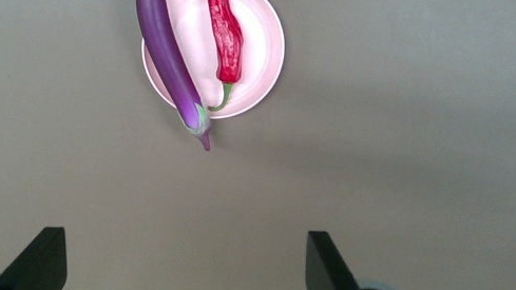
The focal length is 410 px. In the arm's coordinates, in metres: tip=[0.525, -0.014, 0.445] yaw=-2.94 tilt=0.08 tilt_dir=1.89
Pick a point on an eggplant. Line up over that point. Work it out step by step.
Eggplant: pixel (151, 1)
Spot straight below the gripper: (202, 93)
Error right in the image ≈ -0.059 m
Error up in the image ≈ 0.129 m
Image right, in the arm's axes = (cos(yaw), sin(yaw)) = (cos(-2.94), sin(-2.94)) = (-0.980, -0.200)
Image up, in the arm's axes = (-sin(yaw), cos(yaw)) = (0.200, -0.980)
Move = error right × image right + error up × image up = -0.059 × (-0.980, -0.200) + 0.129 × (0.200, -0.980) = (0.084, -0.115) m
New position = tip + move = (0.525, -0.014) + (0.084, -0.115) = (0.609, -0.129) m
Distance to move = √(0.084² + (-0.115)²) = 0.142 m
Lined up before moving (within 0.02 m)? 0.142 ≥ 0.02, so no
